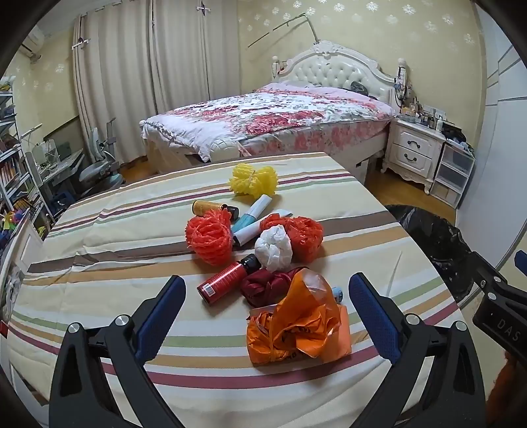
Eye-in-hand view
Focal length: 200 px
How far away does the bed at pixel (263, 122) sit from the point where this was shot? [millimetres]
724 mm
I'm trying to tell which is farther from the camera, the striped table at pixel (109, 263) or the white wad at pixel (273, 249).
the striped table
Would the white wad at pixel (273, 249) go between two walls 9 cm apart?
yes
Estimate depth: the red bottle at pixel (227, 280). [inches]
7.4 in
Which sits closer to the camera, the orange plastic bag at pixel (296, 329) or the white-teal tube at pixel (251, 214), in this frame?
the orange plastic bag
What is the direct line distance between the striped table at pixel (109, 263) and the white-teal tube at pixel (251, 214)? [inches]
9.0 in
